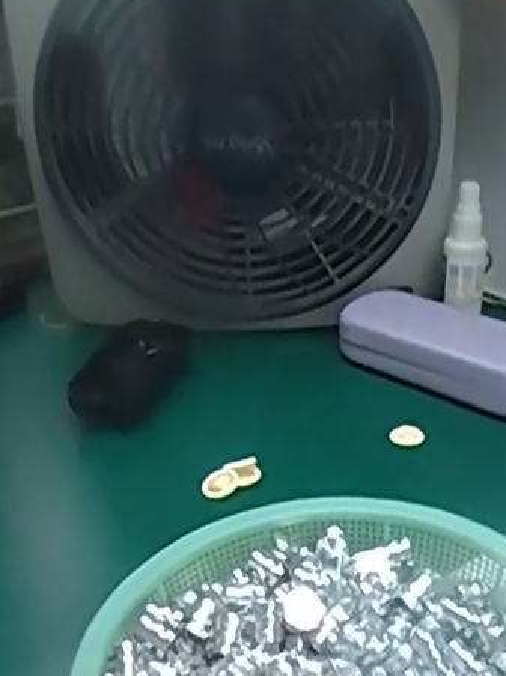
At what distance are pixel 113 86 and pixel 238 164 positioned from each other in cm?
9.9

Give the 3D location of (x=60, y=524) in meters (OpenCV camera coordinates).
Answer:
(-0.176, 0.172, 0.798)

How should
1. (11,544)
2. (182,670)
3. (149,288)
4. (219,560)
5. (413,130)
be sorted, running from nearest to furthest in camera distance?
1. (182,670)
2. (219,560)
3. (413,130)
4. (149,288)
5. (11,544)

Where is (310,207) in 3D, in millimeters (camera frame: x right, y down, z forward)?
(43, -95, 641)

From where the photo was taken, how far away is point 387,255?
2.135 ft

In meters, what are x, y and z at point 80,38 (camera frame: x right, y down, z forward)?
(-0.102, -0.178, 0.541)

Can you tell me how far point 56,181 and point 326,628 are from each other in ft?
1.381

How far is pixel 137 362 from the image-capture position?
615 mm

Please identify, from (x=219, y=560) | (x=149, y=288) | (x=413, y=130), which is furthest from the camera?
(x=149, y=288)

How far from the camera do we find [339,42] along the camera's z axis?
582 millimetres

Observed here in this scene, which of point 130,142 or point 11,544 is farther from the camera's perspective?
point 11,544

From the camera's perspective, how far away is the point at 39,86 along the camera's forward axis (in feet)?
2.003

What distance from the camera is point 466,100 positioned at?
0.617 metres

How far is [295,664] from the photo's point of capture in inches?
11.83

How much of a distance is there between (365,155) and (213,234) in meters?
0.127

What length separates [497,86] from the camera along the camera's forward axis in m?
0.623

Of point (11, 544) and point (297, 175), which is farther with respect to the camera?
point (11, 544)

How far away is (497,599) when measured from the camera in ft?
1.152

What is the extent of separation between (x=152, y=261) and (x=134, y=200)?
4.6cm

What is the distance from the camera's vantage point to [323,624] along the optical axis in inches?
12.79

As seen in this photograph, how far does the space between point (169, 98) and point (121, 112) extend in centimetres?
3.4

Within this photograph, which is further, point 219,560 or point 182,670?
point 219,560

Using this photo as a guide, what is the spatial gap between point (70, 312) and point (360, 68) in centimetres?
29.8
